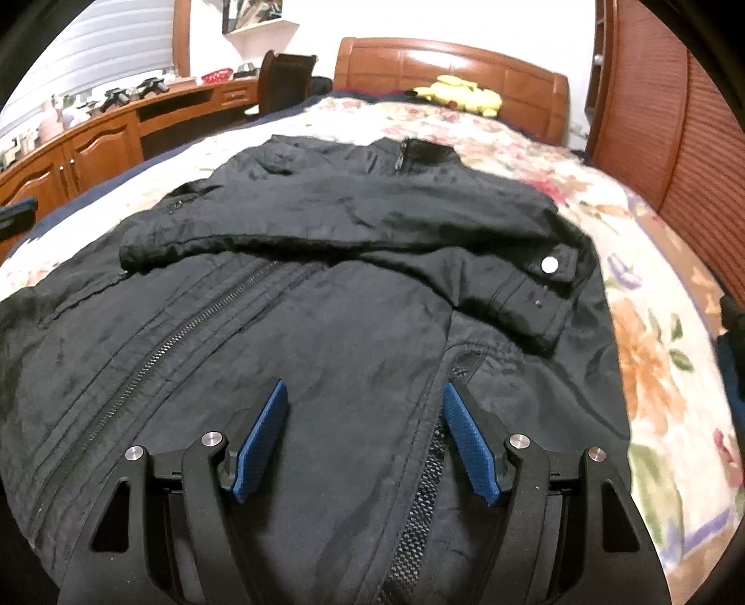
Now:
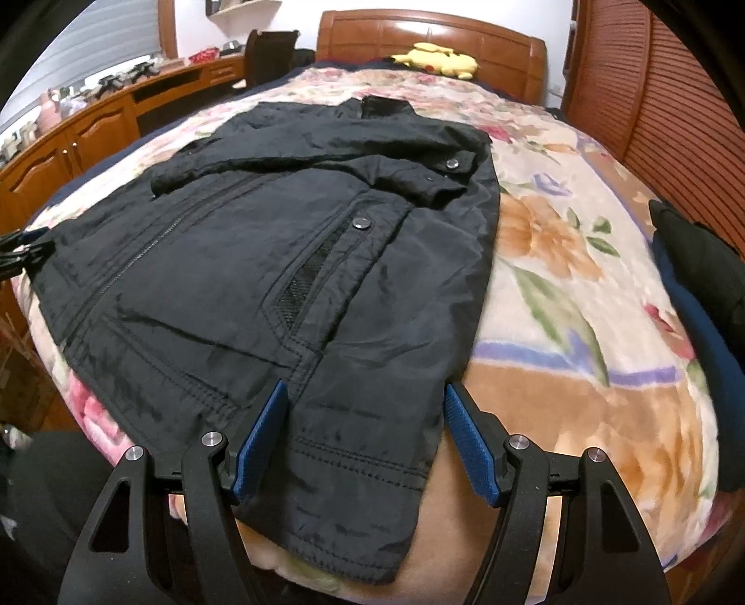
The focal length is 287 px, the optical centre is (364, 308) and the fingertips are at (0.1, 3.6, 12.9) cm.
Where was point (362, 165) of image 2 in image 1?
[439, 269]
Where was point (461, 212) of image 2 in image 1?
[582, 367]
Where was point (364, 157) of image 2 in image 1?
[440, 251]
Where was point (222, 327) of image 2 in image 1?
out of view
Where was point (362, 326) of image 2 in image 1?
out of view
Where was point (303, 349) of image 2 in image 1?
out of view
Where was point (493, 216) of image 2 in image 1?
[617, 375]
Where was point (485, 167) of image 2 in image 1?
[597, 280]
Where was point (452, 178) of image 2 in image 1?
[553, 289]
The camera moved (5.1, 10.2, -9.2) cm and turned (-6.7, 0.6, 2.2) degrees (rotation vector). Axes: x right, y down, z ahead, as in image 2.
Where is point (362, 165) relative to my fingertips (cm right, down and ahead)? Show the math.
Match in image 1: (439, 269)
Lens distortion: small
Without the rotation = (439, 269) rotated by (6.7, -0.6, -2.2) degrees = (435, 231)
Shift in x = 435 - 362 = 73 px
Pixels from centre = 435 - 364 = 71 px
Depth = (focal length × move right - pixels from centre × move ahead) / shift = (287 × 5.1 - 71 × (-9.2)) / 73 = (1463.7 - (-653.2)) / 73 = 2116.9 / 73 = 29.0 cm
Right of the camera ≈ -0.3 cm
Down from the camera ≈ -15.8 cm
From the fingertips = (right, down, depth) - fingertips = (-0.3, -15.8, 29.0) - (0.1, 3.6, 12.9) = (-0.4, -19.4, 16.1) cm
If I closed now, would that point be between the fingertips? no
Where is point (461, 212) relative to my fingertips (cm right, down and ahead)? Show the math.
Match in image 1: (582, 367)
Lens distortion: too large to triangulate
Depth by eye ≈ 23.4 cm
Right of the camera ≈ 8.6 cm
Down from the camera ≈ -8.5 cm
From the fingertips = (right, down, depth) - fingertips = (8.6, -8.5, 23.4) - (0.1, 3.6, 12.9) = (8.5, -12.1, 10.5) cm
If I closed now, would that point be between the fingertips? no
